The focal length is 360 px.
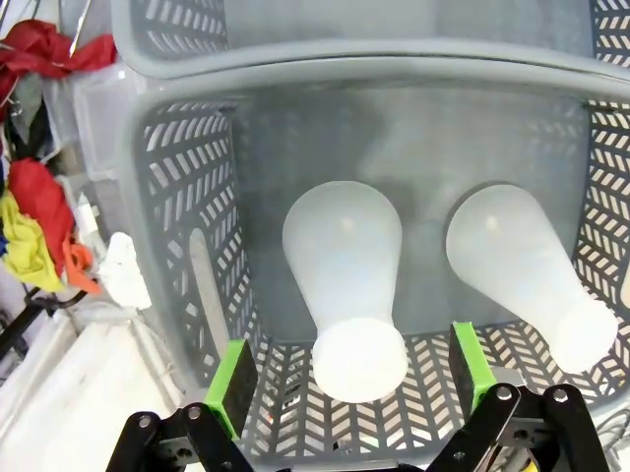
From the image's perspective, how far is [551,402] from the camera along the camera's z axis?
7.8 cm

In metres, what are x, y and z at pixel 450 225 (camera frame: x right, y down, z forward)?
(0.097, -0.012, 0.248)

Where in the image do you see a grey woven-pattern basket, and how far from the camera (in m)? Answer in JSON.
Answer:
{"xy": [182, 188], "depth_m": 0.163}

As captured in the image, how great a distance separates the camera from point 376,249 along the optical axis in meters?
0.19

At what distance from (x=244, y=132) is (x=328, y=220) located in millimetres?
85

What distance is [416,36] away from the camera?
202 mm

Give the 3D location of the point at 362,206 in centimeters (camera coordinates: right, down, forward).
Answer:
(2.8, -2.2, 22.2)

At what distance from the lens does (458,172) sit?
239mm

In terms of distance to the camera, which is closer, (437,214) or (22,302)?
(437,214)

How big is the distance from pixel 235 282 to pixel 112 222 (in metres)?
1.19

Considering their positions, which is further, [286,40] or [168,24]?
[286,40]

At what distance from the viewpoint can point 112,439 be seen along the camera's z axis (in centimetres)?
102.2

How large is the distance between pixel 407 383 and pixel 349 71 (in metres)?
0.22

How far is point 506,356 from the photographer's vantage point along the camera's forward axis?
259 mm

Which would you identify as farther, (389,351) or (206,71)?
(389,351)

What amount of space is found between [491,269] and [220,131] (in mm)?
193

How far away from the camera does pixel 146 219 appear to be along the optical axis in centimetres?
13.1

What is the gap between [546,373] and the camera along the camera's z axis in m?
0.23
